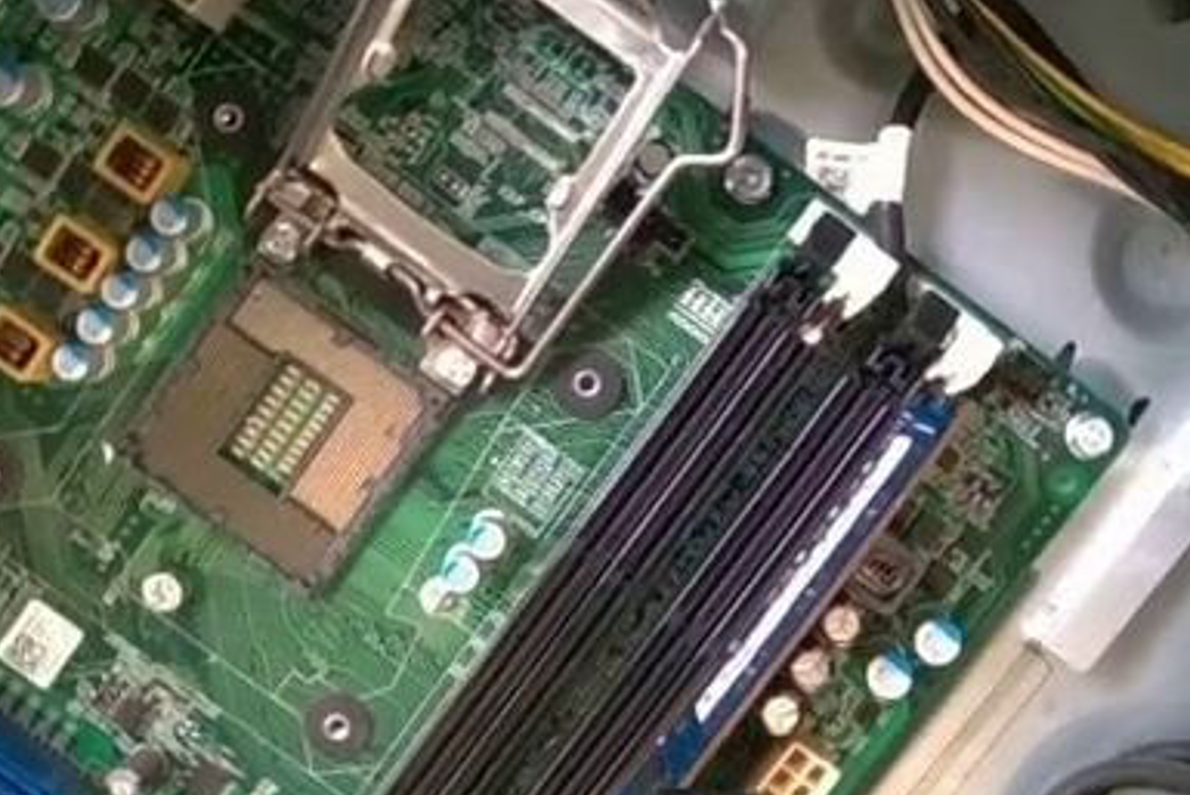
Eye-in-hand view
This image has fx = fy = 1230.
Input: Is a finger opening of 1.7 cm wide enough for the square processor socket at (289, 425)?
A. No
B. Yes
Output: A.
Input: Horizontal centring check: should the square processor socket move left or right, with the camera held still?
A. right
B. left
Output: A.
